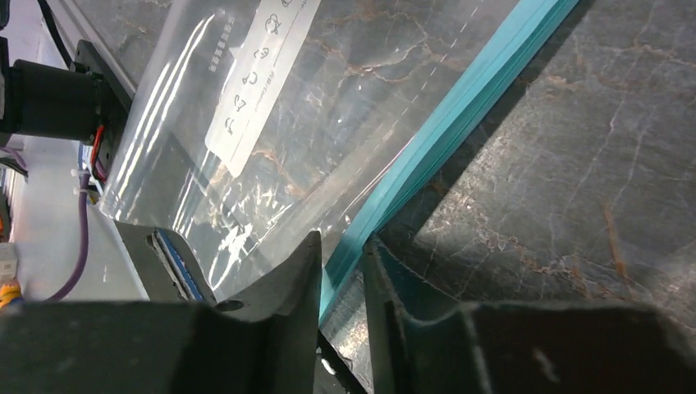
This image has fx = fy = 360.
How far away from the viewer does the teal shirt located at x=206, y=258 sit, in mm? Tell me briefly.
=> This photo doesn't show any teal shirt.
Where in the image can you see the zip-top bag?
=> x=369, y=99
